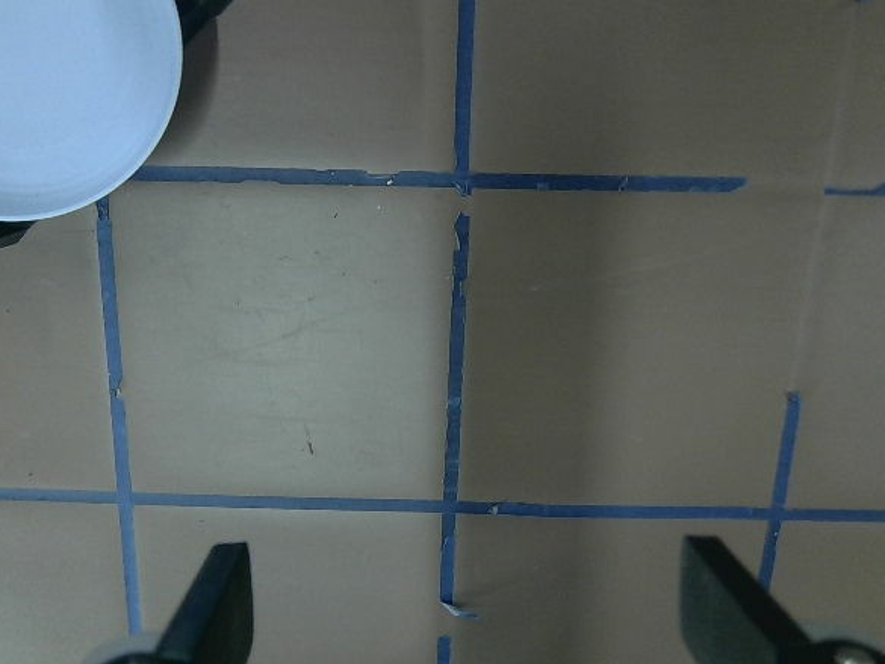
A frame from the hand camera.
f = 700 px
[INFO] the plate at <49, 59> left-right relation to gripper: Left
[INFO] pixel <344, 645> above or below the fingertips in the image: Below
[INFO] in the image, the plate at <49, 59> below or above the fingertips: Above
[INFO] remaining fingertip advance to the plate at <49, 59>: 290 mm
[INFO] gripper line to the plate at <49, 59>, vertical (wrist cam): Up by 177 mm
